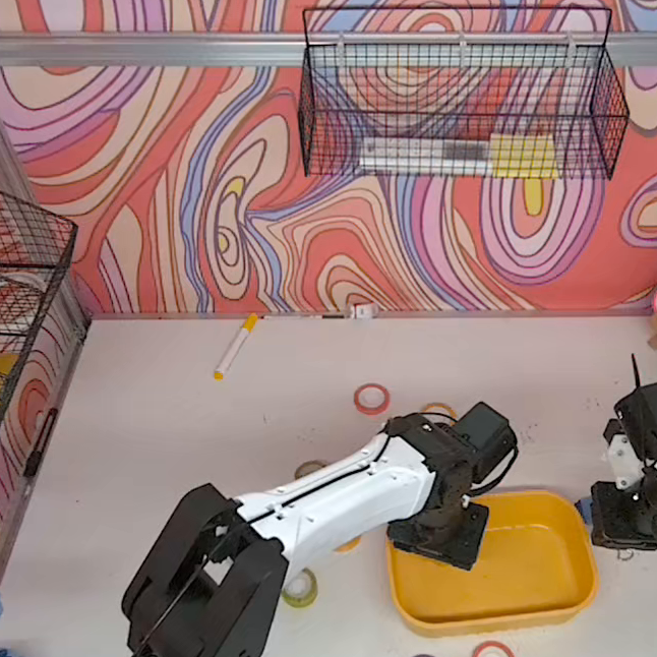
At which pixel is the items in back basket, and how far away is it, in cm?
(383, 154), 83.3 cm
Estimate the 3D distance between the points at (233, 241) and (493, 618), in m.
0.685
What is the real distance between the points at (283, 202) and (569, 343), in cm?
49.5
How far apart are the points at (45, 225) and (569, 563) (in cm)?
75.3
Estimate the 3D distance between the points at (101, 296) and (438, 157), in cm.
68.1
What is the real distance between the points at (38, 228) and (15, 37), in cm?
24.5
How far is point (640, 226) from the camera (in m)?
1.148
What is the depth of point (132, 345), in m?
1.259
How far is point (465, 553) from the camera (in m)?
0.797
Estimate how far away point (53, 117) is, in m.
0.991
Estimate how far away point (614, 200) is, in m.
1.120
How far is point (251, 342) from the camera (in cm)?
119.1
